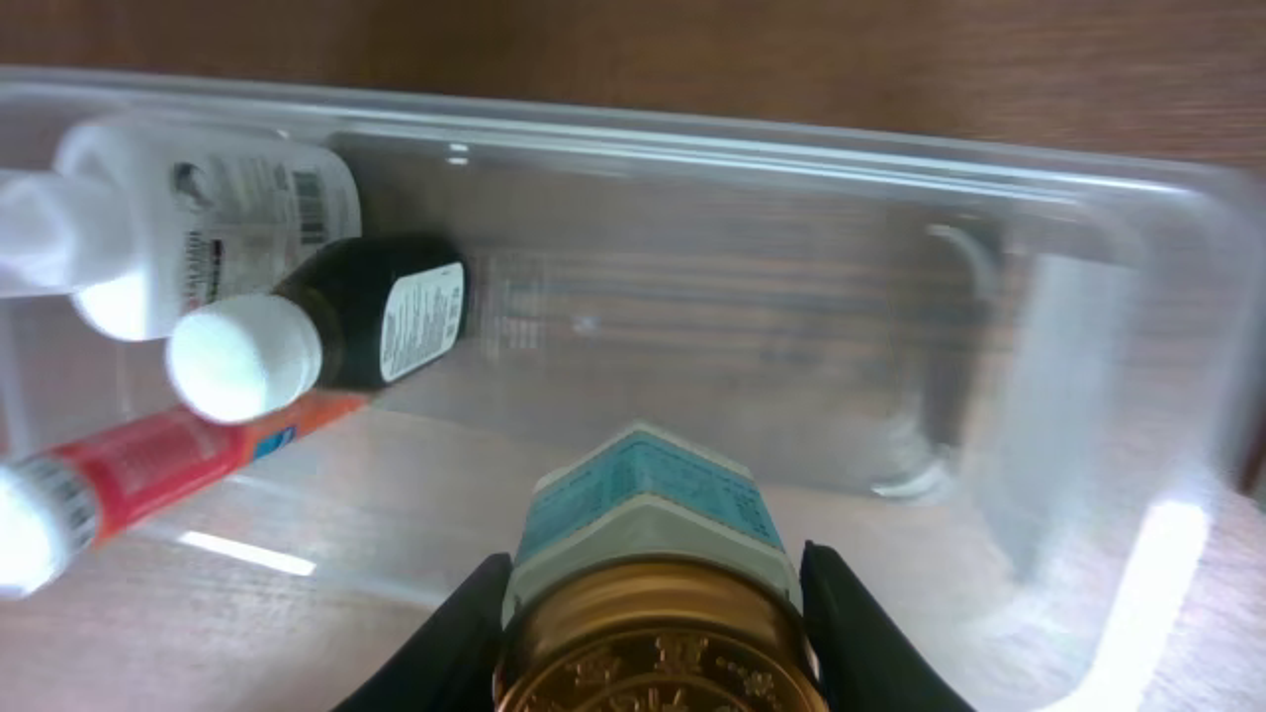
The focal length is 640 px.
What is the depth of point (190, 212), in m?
0.183
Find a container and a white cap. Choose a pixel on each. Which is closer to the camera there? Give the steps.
Container: at (930, 319), depth ≈ 22.8 cm
White cap: at (244, 347), depth ≈ 15.2 cm
Depths: 15.2 < 22.8
Closer to the camera: white cap
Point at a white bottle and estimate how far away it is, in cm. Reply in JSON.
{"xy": [173, 216], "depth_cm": 17.7}
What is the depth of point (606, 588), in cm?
7.0
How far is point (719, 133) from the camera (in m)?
0.229
